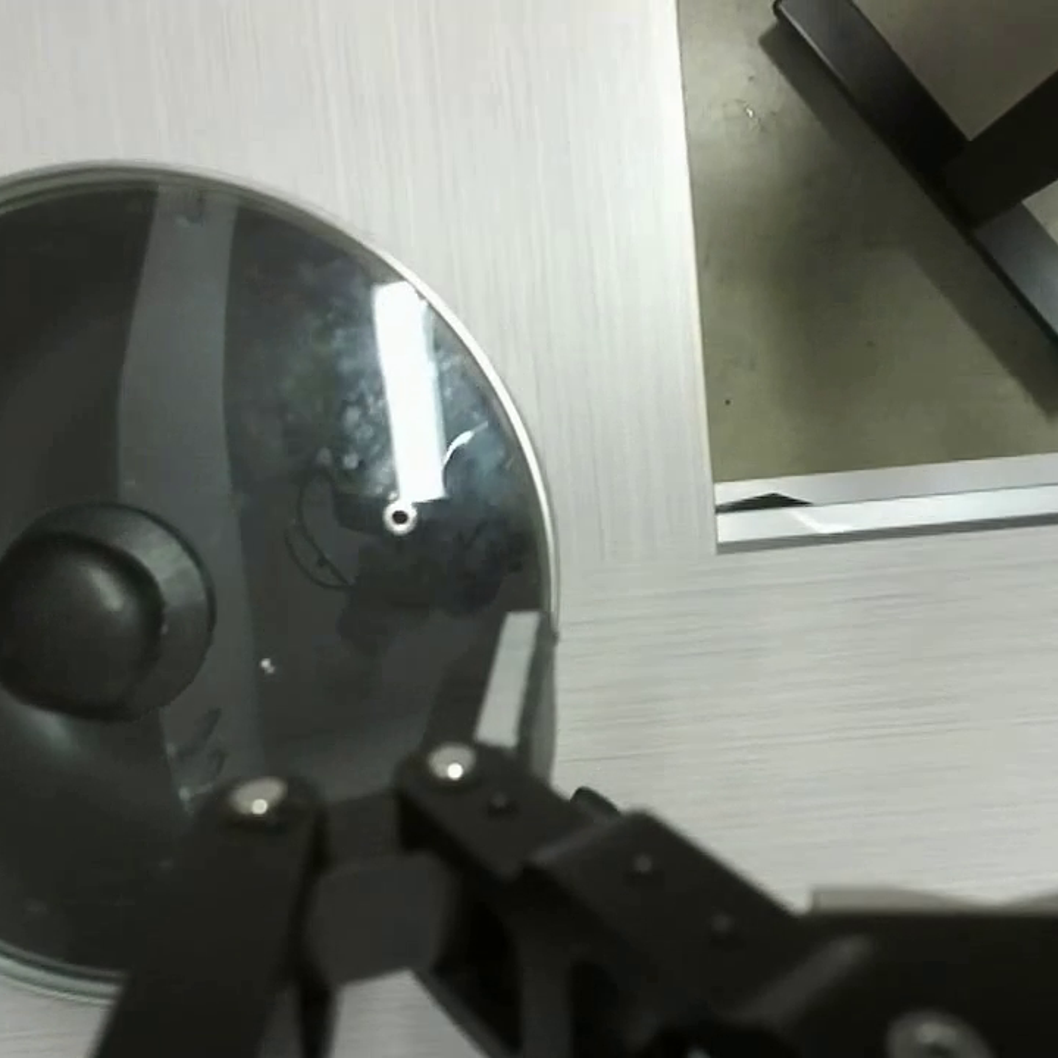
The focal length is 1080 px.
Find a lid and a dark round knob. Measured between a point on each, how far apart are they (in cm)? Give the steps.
Lid: pixel (134, 534), depth ≈ 28.3 cm
Dark round knob: pixel (94, 597), depth ≈ 27.1 cm
Difference across the image ≈ 1.6 cm
Depth difference = 28.3 - 27.1 = 1.2 cm
Total distance = √(difference across the image² + depth difference²) = √(1.6² + 1.2²) = 2.0 cm
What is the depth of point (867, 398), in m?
1.365
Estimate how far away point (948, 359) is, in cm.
135.4
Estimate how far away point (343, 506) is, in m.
0.316
